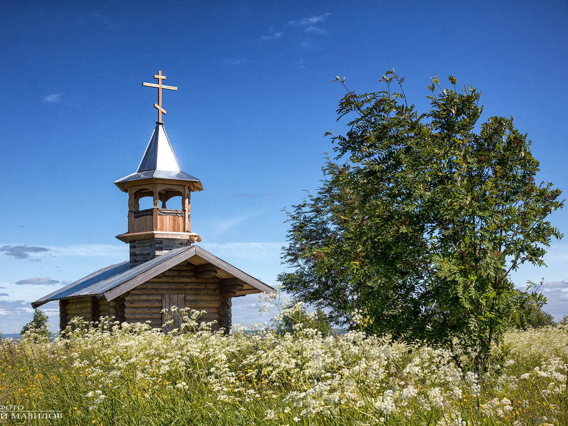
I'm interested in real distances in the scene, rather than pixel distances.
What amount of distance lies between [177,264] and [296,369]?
1289 centimetres

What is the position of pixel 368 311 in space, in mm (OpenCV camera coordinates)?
(1498, 1743, 8500)

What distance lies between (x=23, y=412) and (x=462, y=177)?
7959 millimetres

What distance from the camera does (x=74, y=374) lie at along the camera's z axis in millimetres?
8303

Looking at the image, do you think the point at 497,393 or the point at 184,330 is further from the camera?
the point at 184,330

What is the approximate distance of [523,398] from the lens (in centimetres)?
614

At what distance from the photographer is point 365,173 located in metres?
8.91

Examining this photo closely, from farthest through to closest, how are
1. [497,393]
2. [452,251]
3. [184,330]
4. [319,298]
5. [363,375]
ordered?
[319,298], [184,330], [452,251], [497,393], [363,375]

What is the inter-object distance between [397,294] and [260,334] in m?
2.63

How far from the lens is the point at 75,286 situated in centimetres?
2195

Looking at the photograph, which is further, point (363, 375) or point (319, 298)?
point (319, 298)

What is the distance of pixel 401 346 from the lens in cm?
843

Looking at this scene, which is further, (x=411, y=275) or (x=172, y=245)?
(x=172, y=245)

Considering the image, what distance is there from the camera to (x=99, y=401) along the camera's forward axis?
17.6ft

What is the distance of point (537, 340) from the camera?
11.7 m

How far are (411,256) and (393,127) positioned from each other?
2388mm

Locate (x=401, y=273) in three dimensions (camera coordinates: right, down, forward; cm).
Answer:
(206, 106, 843)

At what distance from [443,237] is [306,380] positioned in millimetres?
3647

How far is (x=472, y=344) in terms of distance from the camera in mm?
7818

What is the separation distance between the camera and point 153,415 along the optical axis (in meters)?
5.59

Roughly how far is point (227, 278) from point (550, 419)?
1399 cm

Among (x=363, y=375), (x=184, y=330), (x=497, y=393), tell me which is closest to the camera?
(x=363, y=375)

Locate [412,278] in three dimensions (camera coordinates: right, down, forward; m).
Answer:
(2.23, 1.14, 8.33)
